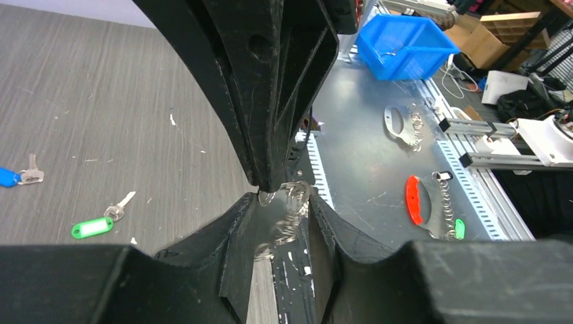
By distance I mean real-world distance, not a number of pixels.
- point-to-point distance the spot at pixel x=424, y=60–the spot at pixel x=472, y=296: 90.0 cm
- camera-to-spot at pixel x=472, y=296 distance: 3.1 cm
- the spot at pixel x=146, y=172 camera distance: 46.5 cm
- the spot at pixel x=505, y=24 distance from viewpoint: 261.9 cm
